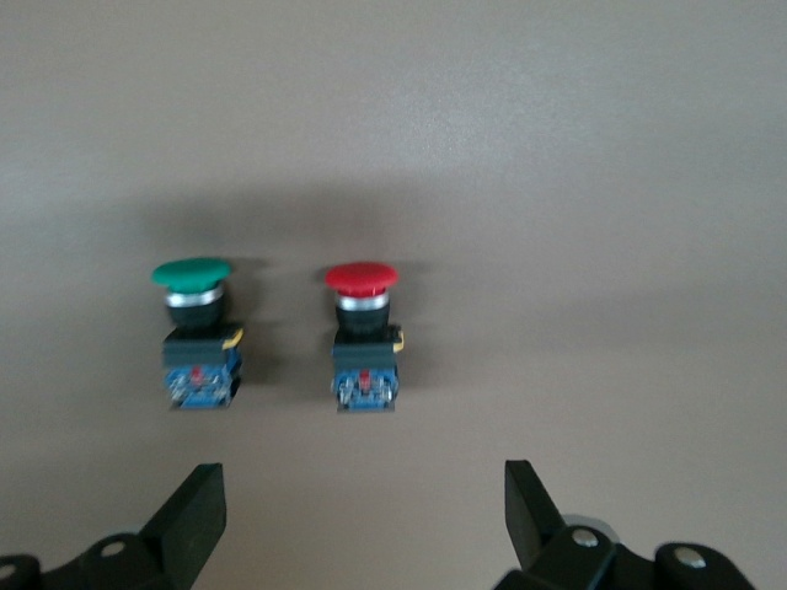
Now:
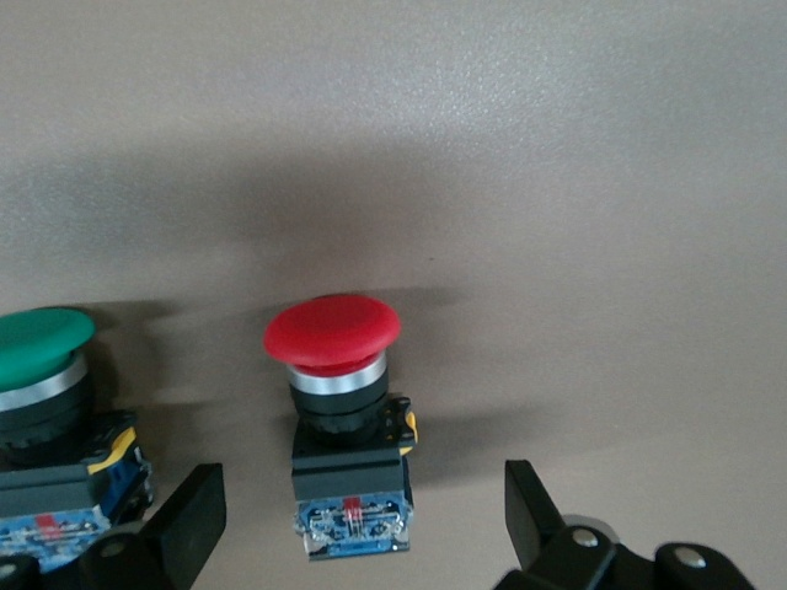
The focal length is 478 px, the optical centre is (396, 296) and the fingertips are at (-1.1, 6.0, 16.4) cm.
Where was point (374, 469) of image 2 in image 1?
[378, 355]
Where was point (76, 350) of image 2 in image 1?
[219, 281]
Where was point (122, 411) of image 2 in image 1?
[232, 323]
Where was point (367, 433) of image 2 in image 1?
[375, 336]
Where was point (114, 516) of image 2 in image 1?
[230, 376]
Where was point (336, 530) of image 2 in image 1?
[354, 393]
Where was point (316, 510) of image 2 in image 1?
[344, 378]
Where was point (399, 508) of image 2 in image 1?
[390, 382]
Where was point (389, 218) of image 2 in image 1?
[396, 220]
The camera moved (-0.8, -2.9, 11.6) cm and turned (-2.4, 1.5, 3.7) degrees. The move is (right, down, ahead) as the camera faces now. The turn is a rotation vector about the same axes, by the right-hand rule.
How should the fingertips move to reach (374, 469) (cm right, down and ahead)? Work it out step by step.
Match in image 1: (378, 355)
Lens distortion: small
Corrected for the turn = (378, 355) rotated by (2.4, -1.5, -3.7) degrees = (369, 336)
Shift in y = 336 − 469 = -133 px
Pixels from centre = 336 − 296 = 40 px
Depth = (focal length × move down − pixels from centre × move ahead) / shift = (478 × (-2.9) − 40 × 11.6) / (-133) = (-1386.2 − 464) / (-133) = -1850.2 / (-133) = 13.9 cm
Right of the camera = (x − centre x) × depth / focal length = (374 − 396) × 13.9 / 478 = -0.6 cm
Down from the camera = (y − centre y) × depth / focal length = (469 − 296) × 13.9 / 478 = 5.0 cm
Offset = (right, down, depth) − fingertips = (-0.6, 5.0, 13.9) − (-1.1, 6.0, 16.4) = (0.5, -1.0, -2.5) cm
Between the fingers? maybe
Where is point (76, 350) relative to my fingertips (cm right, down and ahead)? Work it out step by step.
Match in image 1: (219, 281)
Lens distortion: small
Corrected for the turn = (219, 281) rotated by (2.4, -1.5, -3.7) degrees = (203, 273)
Shift in x = 203 − 76 = 127 px
Pixels from centre = 203 − 396 = -193 px
Depth = (focal length × move right − pixels from centre × move ahead) / shift = (478 × (-0.8) − (-193) × 11.6) / 127 = (-382.4 − (-2238.8)) / 127 = 1856.4 / 127 = 14.6 cm
Right of the camera = (x − centre x) × depth / focal length = (76 − 396) × 14.6 / 478 = -9.8 cm
Down from the camera = (y − centre y) × depth / focal length = (350 − 296) × 14.6 / 478 = 1.6 cm
Offset = (right, down, depth) − fingertips = (-9.8, 1.6, 14.6) − (-1.1, 6.0, 16.4) = (-8.7, -4.4, -1.8) cm
Between the fingers? no
